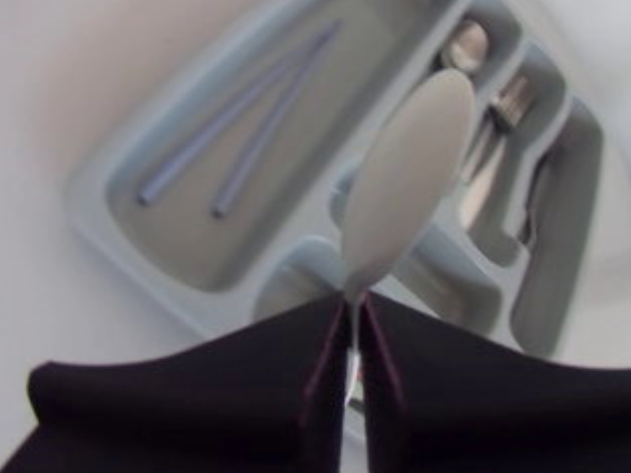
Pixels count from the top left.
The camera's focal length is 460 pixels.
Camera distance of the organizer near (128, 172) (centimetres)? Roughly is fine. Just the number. 20
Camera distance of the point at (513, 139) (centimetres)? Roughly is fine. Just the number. 35
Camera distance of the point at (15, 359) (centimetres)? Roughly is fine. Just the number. 17
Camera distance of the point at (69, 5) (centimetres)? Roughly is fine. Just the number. 21
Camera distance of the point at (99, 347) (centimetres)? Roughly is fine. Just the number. 19
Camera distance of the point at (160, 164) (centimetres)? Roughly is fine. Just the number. 22
